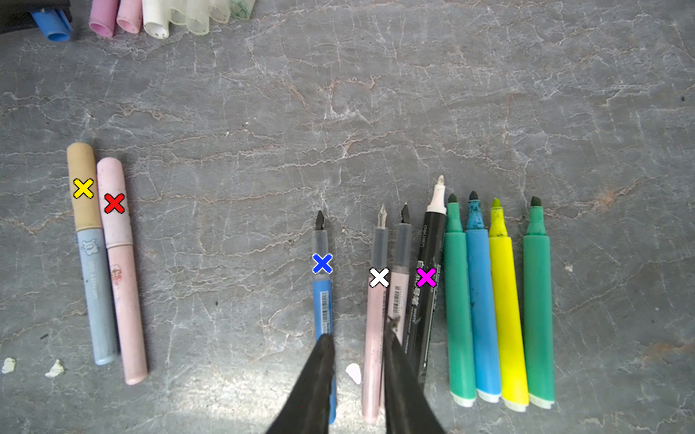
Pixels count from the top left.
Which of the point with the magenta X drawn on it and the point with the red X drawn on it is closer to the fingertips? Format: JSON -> {"value": "point with the magenta X drawn on it"}
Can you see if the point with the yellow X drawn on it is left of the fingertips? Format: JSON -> {"value": true}
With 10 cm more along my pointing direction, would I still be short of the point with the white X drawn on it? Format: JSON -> {"value": false}
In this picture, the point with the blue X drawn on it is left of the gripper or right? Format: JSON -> {"value": "left"}
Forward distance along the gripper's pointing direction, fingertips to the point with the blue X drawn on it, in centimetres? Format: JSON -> {"value_cm": 6.8}
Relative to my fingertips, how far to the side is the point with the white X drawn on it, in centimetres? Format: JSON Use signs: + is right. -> {"right_cm": 1.7}
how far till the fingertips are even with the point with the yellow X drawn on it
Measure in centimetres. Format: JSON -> {"value_cm": 9.1}
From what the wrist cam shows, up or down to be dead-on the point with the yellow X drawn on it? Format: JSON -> {"value": "up"}
